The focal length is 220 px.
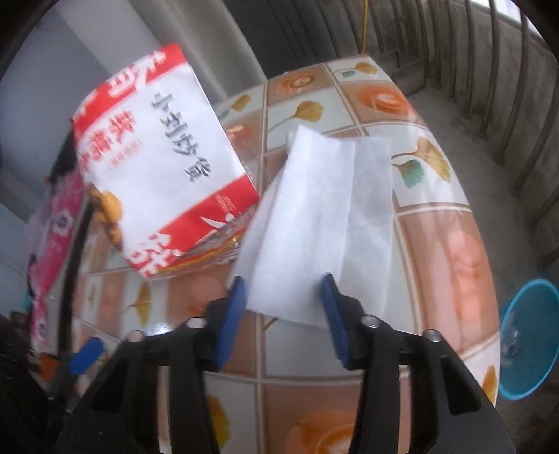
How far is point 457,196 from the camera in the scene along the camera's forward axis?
0.121 m

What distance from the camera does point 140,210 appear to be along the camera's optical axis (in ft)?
0.451

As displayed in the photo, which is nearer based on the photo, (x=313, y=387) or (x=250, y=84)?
(x=313, y=387)

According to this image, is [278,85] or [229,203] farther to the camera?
[278,85]

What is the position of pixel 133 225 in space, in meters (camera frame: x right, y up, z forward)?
(-0.116, 0.004, 0.136)

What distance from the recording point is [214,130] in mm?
148

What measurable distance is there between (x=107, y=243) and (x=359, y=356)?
1.274 ft

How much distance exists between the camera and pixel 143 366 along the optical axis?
0.170ft

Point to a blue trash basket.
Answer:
[527,335]

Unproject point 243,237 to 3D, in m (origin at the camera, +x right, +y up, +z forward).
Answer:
(-0.031, -0.005, 0.158)

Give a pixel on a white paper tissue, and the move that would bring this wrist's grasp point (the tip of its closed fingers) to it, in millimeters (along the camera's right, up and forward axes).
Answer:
[324,223], offset (24, 41, 7)

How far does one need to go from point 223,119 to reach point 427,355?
0.329 m

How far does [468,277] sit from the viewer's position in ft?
0.300

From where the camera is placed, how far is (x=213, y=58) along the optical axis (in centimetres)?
55.6

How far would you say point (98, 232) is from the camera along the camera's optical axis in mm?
321

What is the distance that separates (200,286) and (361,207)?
12.8 centimetres

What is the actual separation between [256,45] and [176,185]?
76.0cm

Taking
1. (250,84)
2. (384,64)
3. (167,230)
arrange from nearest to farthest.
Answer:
(167,230)
(250,84)
(384,64)

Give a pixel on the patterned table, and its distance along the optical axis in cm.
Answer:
(450, 244), 10.2 cm

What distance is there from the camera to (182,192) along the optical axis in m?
0.151
